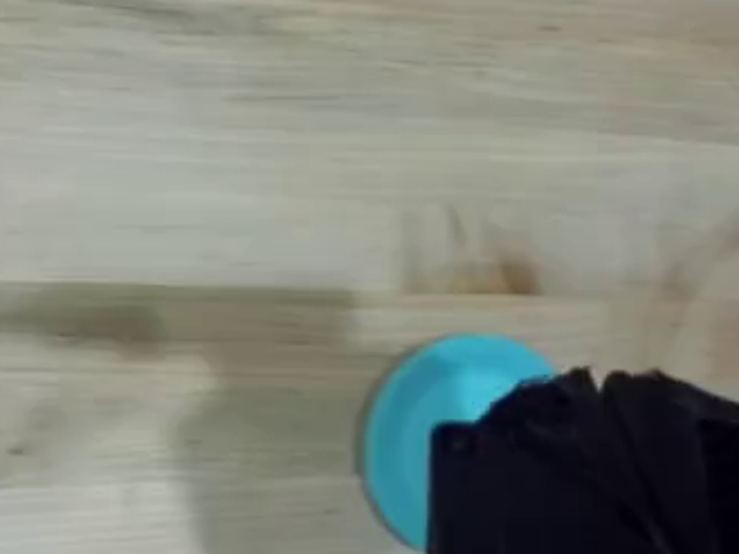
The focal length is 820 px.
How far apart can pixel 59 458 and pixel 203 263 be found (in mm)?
109

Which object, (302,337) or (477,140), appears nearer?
(302,337)

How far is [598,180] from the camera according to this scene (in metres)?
0.446

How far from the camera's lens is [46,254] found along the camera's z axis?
379 mm

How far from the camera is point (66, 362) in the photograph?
0.375 meters

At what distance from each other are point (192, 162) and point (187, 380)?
103mm

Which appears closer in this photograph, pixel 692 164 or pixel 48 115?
pixel 48 115

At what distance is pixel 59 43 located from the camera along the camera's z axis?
1.284ft

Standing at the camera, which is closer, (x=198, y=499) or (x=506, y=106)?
(x=198, y=499)

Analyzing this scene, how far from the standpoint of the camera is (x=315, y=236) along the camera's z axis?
407 millimetres

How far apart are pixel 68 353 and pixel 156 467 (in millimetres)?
65

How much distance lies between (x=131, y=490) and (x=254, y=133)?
0.178 m

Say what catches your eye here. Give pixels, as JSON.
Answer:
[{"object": "teal plate", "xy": [423, 416]}]

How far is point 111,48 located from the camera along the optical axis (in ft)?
1.300

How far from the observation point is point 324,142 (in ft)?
1.357

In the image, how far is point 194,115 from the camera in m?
0.401

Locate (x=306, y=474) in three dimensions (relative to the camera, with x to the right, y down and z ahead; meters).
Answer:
(-0.030, 0.096, 0.394)

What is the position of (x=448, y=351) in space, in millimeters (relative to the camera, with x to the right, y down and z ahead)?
(40, 38, 412)
